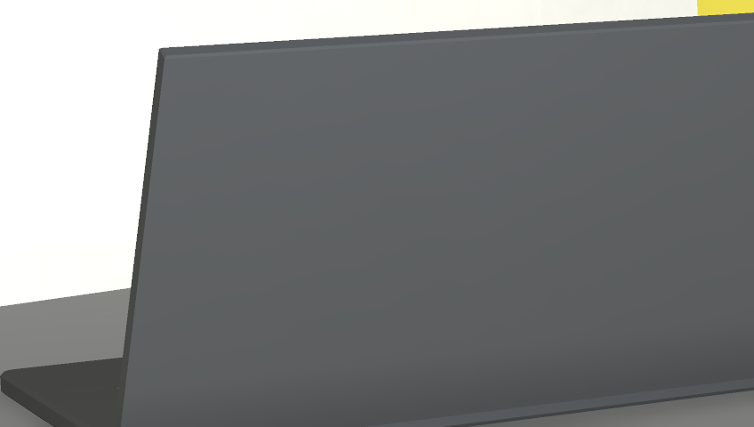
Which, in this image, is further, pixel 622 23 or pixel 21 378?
pixel 21 378

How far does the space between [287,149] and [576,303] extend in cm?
18.8

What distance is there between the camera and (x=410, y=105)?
1008 millimetres

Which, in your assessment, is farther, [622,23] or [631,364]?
[631,364]

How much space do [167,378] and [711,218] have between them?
266 mm

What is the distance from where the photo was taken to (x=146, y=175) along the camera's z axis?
98.7 cm

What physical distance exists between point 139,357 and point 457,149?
0.543 ft

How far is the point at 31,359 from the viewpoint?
138.3cm

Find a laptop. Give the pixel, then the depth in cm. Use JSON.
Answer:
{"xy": [435, 230], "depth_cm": 105.5}

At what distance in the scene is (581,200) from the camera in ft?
3.531

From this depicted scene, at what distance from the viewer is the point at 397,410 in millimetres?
1113

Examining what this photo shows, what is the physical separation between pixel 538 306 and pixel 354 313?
94 mm

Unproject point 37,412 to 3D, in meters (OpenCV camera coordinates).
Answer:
(-0.171, 0.100, 1.200)

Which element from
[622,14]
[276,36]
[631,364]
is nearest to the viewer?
[631,364]

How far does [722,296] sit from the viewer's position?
1147 mm

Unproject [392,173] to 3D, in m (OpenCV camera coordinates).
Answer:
(0.007, -0.017, 1.027)

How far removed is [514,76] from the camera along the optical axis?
3.345 feet

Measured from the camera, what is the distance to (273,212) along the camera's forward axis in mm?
1016
